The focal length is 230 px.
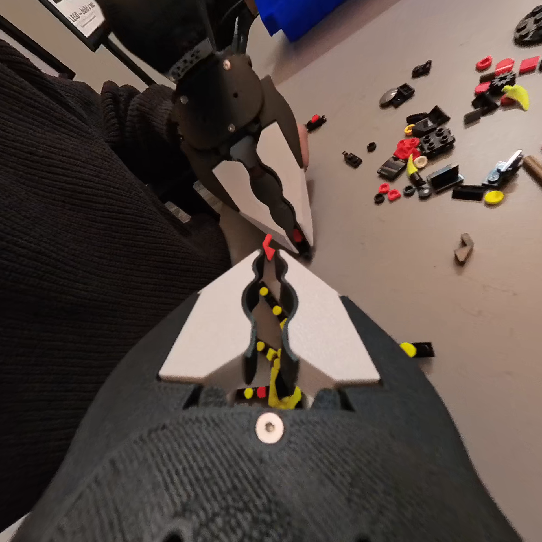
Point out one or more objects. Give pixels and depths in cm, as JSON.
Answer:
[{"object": "dark knit sleeve", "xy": [88, 220], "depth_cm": 20.4}]

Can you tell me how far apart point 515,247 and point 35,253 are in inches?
12.20

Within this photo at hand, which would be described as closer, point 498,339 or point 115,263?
point 498,339

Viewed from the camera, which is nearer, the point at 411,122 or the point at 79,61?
the point at 411,122

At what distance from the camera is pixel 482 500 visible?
1.71 inches

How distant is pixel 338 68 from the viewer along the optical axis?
275 millimetres

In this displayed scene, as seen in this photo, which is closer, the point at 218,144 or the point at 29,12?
the point at 218,144

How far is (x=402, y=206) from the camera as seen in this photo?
0.563ft

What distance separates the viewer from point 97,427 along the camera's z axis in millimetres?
53

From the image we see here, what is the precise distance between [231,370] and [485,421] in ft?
0.431

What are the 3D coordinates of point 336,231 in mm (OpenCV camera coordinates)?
(57, -34, 200)

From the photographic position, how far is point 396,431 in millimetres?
53

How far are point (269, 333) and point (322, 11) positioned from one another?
0.450m

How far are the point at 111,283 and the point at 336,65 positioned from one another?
351 millimetres

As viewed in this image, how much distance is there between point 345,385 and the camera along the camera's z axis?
0.207 ft

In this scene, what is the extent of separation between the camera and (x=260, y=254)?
124 mm

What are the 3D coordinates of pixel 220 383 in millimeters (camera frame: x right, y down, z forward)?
(-15, 33, 66)

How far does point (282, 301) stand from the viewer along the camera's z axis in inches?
4.41
